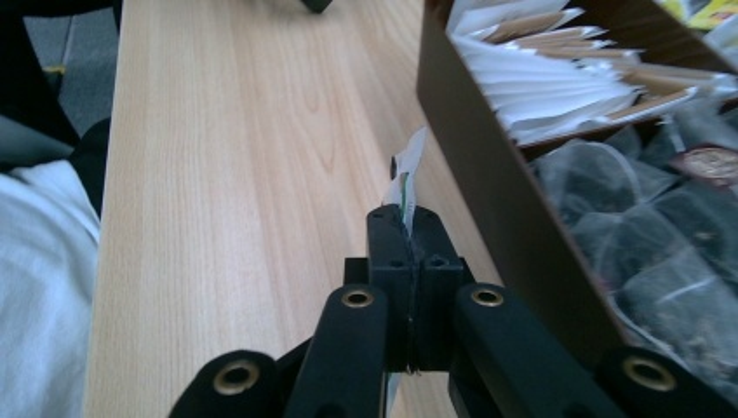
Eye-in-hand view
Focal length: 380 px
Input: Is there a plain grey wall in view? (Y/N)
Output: N
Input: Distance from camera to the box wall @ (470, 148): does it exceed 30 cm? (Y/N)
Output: N
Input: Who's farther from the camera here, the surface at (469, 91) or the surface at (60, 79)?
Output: The surface at (60, 79)
